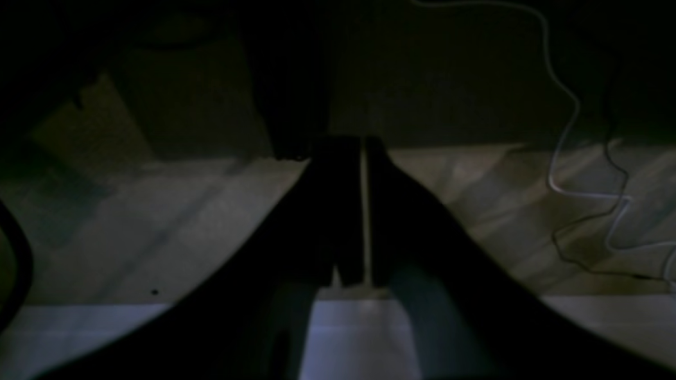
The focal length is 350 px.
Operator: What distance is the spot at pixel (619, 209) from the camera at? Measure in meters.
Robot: Close to 0.80 m.
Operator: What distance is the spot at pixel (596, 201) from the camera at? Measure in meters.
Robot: Close to 0.79 m.
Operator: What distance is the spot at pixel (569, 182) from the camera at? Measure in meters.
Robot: Close to 0.75 m.
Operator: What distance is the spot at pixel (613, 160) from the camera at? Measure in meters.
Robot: Close to 0.70 m.
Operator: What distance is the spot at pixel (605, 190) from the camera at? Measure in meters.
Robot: Close to 0.76 m.
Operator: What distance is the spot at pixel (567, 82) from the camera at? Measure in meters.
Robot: Close to 0.59 m.
